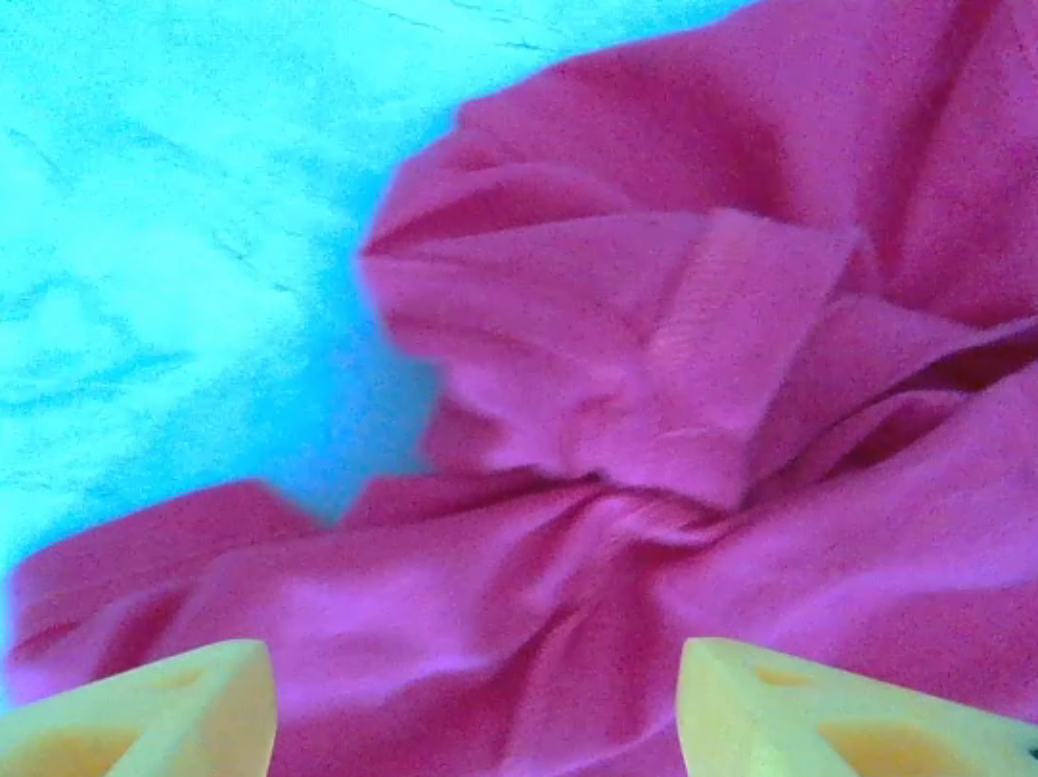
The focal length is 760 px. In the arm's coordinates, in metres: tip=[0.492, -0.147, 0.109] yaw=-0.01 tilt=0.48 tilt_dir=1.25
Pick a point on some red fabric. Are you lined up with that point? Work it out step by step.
Red fabric: pixel (742, 282)
Going straight down, the gripper lands at: (422, 560)
Gap right in the image ≈ 0.066 m
Gap up in the image ≈ 0.059 m
Image right, in the arm's axes = (cos(yaw), sin(yaw)) = (cos(-0.01), sin(-0.01)) = (1.000, -0.010)
Image up, in the arm's axes = (-sin(yaw), cos(yaw)) = (0.010, 1.000)
Move = gap right · image right + gap up · image up = 0.066 · (1.000, -0.010) + 0.059 · (0.010, 1.000) = (0.067, 0.058) m
Goal = tip + move = (0.492, -0.147) + (0.067, 0.058) = (0.559, -0.089) m
Distance to move = √(0.067² + 0.058²) = 0.089 m
Lined up (within 0.02 m)? 0.089 ≥ 0.02, so no
